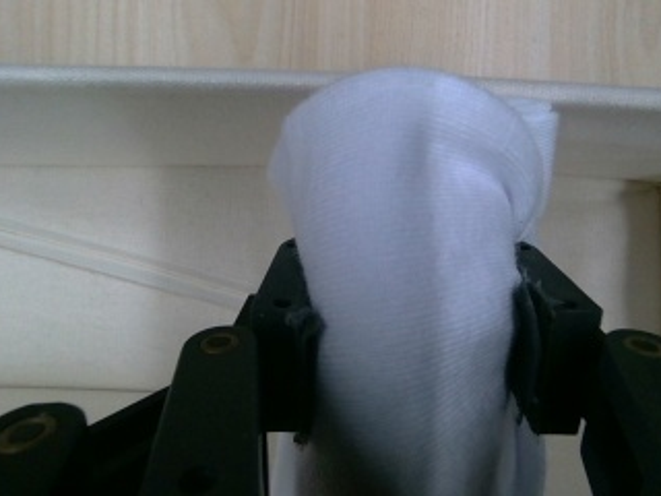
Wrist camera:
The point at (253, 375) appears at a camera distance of 7 centimeters.
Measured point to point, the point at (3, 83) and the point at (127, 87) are 3 centimeters apart.
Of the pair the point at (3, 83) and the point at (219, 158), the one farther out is the point at (219, 158).
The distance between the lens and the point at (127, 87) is 10 centimeters.
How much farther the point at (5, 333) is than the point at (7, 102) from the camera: 8 centimeters.
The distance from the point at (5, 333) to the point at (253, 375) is 18 centimeters.
